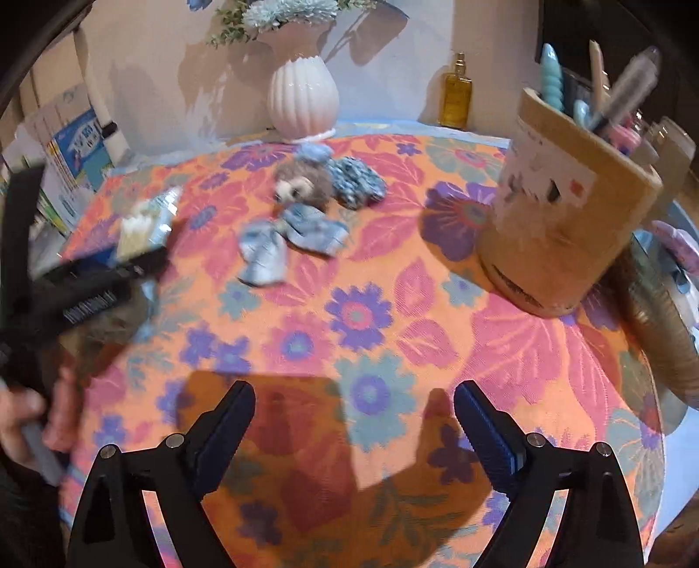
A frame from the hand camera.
1. the depth at the plaid bow at 314,230 (centimeters)?
18 cm
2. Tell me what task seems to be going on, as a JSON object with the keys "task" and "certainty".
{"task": "handling objects on a table with hand-held grippers, with one near a shiny packet on the left", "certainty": "low"}
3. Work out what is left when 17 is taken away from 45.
28
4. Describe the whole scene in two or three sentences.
Two dark gripper jaws reach in from the bottom edge over a table covered in an orange cloth with pink, purple and teal flowers. A small furry plush toy with a blue-grey bow lies near a white ribbed vase, with a bottle of yellow liquid behind and a tan container of pens on the right. On the left, a hand grips a black tool beside a shiny packet, with books or papers behind it.
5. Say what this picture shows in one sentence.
A gripper is held over a table with a bright orange floral cloth, on which sit a small plush toy with a bow, a container of pens and a white vase of flowers.
